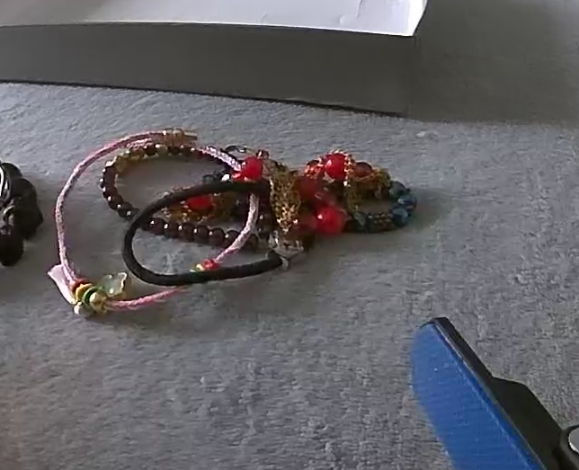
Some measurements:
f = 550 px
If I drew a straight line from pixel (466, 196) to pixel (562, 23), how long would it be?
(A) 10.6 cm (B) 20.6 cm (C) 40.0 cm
(B)
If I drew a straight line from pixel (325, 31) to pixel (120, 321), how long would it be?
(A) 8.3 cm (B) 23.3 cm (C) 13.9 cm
(C)
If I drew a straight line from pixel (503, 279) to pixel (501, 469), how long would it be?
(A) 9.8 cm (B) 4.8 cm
(A)
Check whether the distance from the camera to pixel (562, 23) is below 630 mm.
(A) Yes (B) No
(A)
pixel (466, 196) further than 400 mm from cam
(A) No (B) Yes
(A)
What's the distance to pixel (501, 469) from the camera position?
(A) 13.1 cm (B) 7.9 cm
(B)
